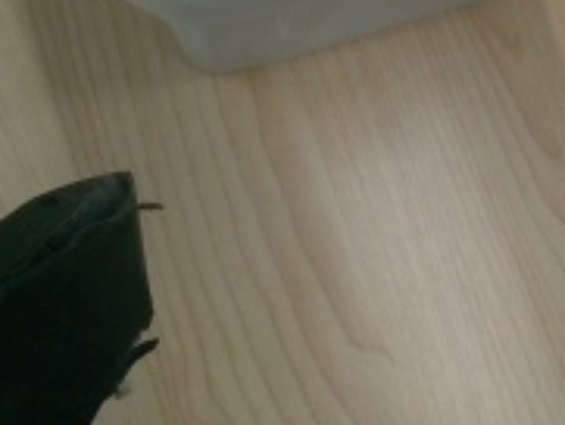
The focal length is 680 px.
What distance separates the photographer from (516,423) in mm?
266

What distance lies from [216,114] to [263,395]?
0.347 feet

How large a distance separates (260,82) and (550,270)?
0.14 meters

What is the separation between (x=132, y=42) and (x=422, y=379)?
0.553ft

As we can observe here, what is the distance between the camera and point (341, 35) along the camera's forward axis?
0.818 ft

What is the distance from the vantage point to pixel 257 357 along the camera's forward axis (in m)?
0.26

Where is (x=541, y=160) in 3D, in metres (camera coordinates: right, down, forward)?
(0.107, -0.021, 0.268)

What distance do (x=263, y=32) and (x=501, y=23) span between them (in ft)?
0.37

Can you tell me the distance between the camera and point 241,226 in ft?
0.86

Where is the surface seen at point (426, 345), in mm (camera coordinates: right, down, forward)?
(57, 52, 265)

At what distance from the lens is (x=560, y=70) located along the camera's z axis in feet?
0.88

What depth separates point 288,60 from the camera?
0.27 m

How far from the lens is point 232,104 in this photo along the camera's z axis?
26.4 cm

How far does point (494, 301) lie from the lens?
26.6 cm

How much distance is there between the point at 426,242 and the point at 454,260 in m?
0.01

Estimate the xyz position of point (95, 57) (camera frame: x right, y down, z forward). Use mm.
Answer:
(-67, -57, 263)

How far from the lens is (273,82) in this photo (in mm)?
265

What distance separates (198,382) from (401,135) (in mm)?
119
